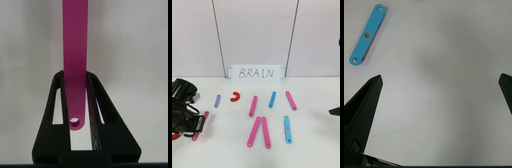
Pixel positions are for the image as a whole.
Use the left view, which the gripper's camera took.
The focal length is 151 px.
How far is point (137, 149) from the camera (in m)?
0.07
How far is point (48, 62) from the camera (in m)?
0.15
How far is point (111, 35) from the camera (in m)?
0.14
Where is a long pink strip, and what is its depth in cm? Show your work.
Position in the image: (75, 46)
Opposite edges: (63, 65), (86, 65)
Size in the image = 86 - 63 = 23 px
True size: about 1.7 cm
Depth = focal length * true size / size in the image = 151 * 1.7 / 23 = 11.2 cm
